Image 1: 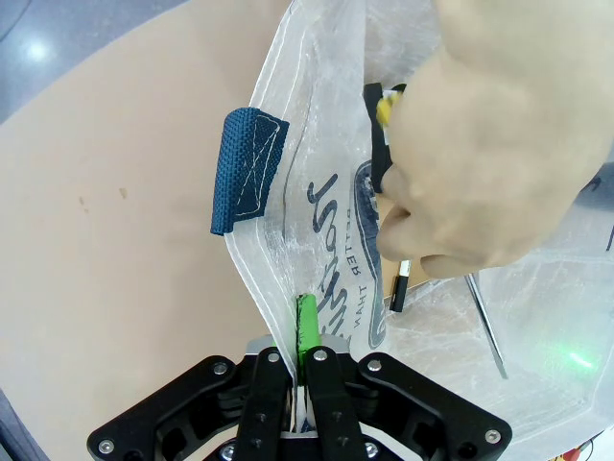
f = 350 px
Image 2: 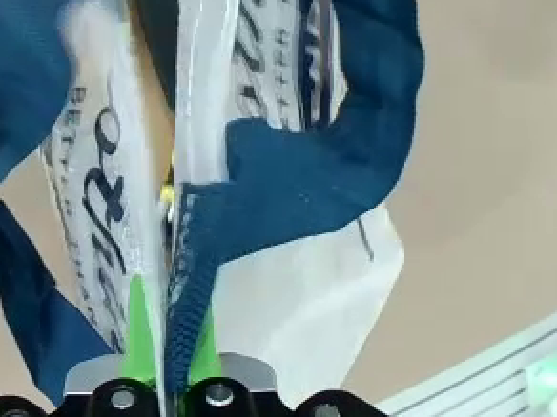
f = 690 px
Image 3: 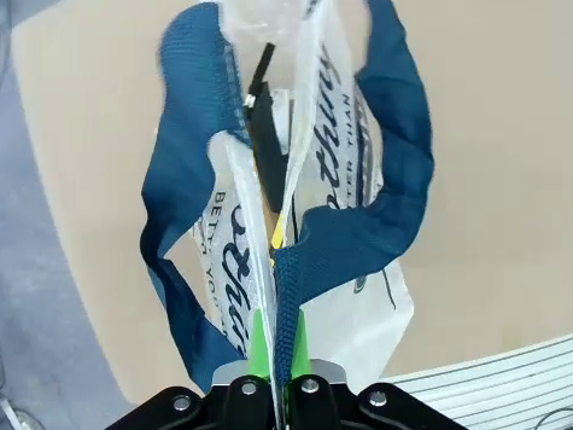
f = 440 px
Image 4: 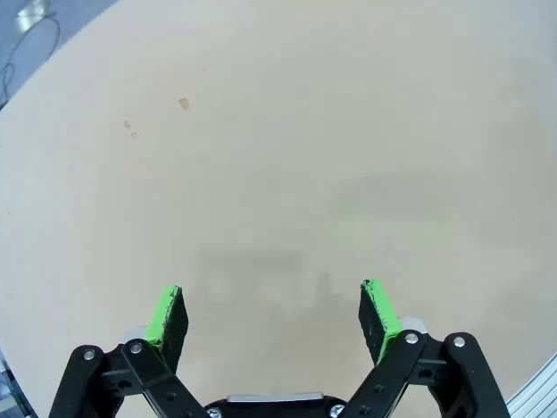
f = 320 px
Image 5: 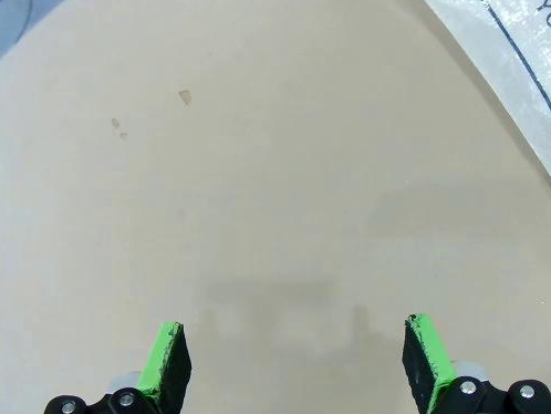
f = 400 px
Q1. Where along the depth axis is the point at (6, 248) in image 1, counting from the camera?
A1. 33.9cm.

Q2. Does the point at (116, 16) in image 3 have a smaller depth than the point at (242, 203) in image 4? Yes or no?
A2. No.

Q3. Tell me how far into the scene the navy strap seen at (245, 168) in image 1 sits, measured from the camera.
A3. 10.6cm.

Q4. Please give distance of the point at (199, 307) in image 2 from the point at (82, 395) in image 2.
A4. 2.9cm.

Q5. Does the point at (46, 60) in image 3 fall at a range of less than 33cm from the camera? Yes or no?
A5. No.

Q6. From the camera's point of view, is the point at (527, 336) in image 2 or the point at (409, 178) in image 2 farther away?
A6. The point at (527, 336) in image 2.

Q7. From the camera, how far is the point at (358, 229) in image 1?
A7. 21.5cm.

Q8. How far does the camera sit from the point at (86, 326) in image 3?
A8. 165.0cm.

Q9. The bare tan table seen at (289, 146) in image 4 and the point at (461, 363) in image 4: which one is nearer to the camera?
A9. The point at (461, 363) in image 4.

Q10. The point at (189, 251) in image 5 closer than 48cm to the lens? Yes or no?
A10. Yes.

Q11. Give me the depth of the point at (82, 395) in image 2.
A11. 11.2cm.

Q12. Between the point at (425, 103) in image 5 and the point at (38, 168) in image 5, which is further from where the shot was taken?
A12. The point at (38, 168) in image 5.

